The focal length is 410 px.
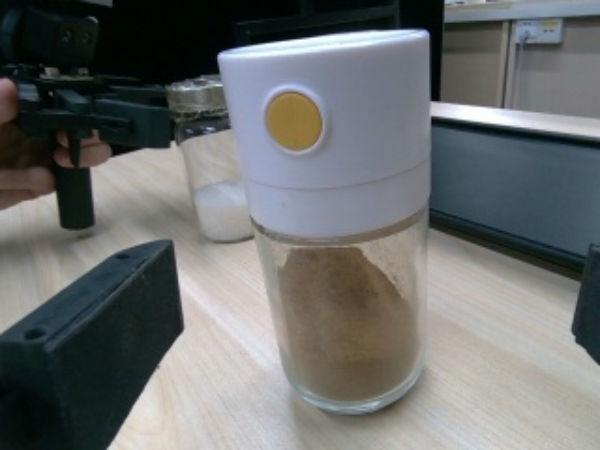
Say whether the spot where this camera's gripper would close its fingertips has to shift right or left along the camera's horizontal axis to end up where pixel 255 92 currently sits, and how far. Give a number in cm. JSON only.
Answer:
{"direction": "left", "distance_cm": 3.1}

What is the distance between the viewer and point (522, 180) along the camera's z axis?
0.334 m

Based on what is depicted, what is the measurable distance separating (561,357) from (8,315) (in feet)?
1.032

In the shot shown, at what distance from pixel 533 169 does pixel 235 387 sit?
1.032ft

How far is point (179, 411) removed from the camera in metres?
0.184

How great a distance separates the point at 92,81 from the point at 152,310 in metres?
0.293

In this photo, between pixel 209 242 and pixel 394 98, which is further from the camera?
pixel 209 242

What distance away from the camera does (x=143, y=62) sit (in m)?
1.257

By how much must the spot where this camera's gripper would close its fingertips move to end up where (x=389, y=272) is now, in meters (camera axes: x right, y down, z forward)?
(0.011, 0.010, 0.024)

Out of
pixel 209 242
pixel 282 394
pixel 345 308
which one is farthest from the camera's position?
pixel 209 242

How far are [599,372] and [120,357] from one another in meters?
0.190

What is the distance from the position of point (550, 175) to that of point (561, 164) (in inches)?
1.20

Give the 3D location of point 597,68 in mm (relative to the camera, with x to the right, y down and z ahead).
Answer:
(1048, -554, 1338)

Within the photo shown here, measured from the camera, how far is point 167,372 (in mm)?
205

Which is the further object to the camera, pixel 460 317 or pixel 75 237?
pixel 75 237

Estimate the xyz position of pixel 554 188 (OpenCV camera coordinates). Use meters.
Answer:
(0.208, -0.030, 0.315)

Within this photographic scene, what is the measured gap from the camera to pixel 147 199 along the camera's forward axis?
416 mm

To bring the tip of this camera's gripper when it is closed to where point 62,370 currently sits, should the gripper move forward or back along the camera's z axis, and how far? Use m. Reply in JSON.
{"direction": "back", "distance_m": 0.048}

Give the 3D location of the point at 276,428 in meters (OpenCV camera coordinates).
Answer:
(-0.009, 0.084, 0.169)

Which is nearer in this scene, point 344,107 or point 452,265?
point 344,107

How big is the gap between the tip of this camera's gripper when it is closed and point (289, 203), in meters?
0.029

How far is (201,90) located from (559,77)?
1.633 metres

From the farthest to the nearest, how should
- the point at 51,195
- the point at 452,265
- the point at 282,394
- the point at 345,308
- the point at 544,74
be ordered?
the point at 544,74
the point at 51,195
the point at 452,265
the point at 282,394
the point at 345,308

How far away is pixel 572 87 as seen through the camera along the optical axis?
142.1 cm

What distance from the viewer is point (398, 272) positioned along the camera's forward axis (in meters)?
0.136

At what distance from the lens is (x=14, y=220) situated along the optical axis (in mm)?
409

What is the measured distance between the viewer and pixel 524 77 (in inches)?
61.01
